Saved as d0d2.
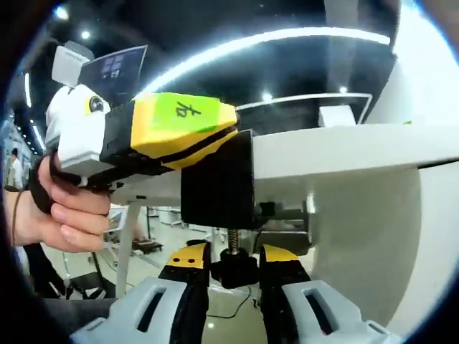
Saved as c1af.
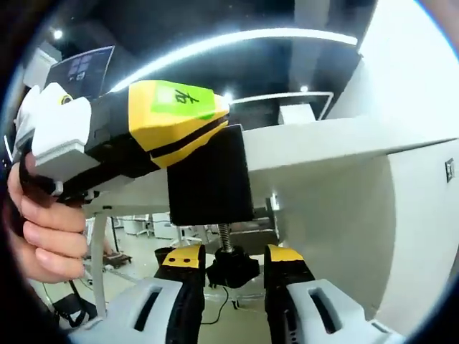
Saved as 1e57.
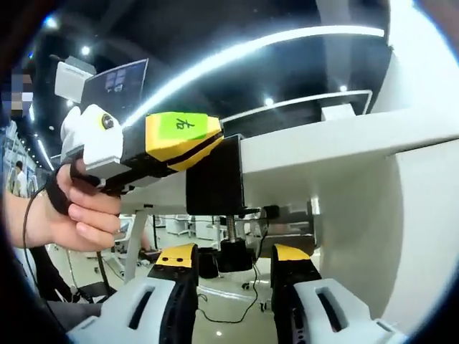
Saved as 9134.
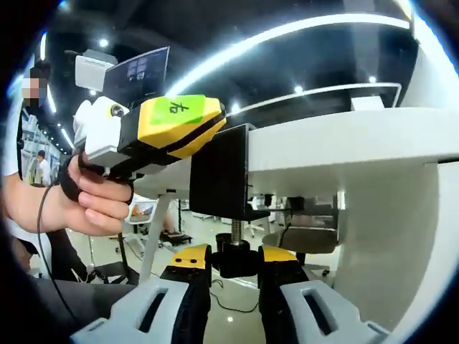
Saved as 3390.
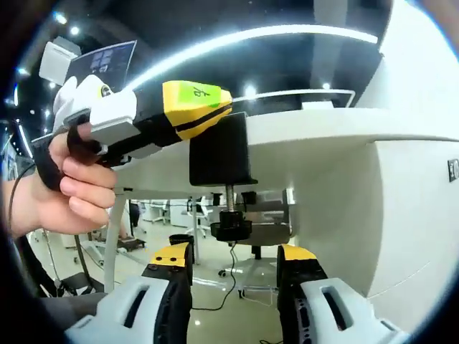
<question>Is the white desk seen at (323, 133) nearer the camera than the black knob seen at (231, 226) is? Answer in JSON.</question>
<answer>{"estimate": true}</answer>
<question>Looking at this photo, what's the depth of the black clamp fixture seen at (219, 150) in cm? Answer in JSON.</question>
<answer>{"estimate_cm": 11.5}</answer>
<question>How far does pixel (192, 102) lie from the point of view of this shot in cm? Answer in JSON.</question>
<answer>{"estimate_cm": 8.4}</answer>
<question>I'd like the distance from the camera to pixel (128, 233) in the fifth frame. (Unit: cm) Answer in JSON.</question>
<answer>{"estimate_cm": 147.7}</answer>
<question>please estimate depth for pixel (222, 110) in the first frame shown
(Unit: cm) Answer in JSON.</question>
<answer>{"estimate_cm": 7.2}</answer>
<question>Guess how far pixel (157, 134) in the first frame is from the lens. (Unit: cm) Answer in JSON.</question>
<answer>{"estimate_cm": 5.7}</answer>
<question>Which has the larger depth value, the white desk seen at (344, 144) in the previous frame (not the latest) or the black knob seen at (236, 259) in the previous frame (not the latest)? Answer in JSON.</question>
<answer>{"estimate": "black knob"}</answer>
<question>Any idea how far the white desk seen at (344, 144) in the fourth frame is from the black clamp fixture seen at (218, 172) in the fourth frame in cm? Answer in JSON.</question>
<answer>{"estimate_cm": 7.2}</answer>
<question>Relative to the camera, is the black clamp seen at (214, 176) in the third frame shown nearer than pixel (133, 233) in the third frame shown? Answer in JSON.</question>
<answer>{"estimate": true}</answer>
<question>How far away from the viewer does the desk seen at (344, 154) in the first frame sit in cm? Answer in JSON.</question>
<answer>{"estimate_cm": 6.2}</answer>
